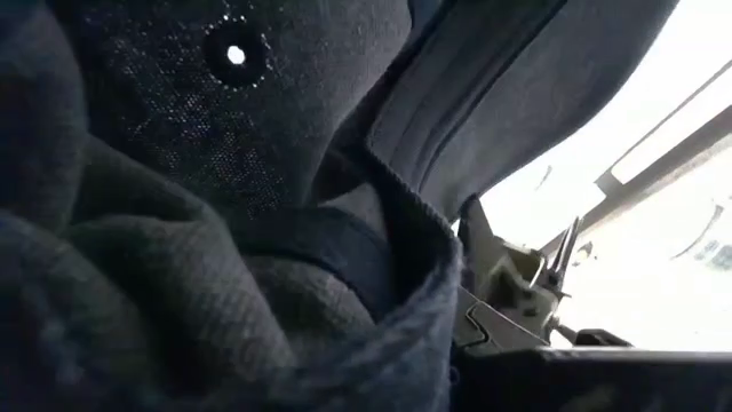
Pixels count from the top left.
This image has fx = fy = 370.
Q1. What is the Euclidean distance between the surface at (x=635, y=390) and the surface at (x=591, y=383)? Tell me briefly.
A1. Approximately 0.5cm.

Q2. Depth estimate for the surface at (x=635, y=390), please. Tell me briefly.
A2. Roughly 3.6cm from the viewpoint.

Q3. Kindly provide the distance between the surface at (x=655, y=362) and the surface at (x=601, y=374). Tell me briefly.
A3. My estimate is 0.5cm.

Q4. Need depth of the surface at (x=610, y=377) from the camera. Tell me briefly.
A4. The surface at (x=610, y=377) sits about 3.5cm away.

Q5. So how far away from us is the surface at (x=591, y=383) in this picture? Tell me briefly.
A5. It's about 3.6cm away.

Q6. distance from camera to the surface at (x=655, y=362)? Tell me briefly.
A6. 3.5cm from the camera.

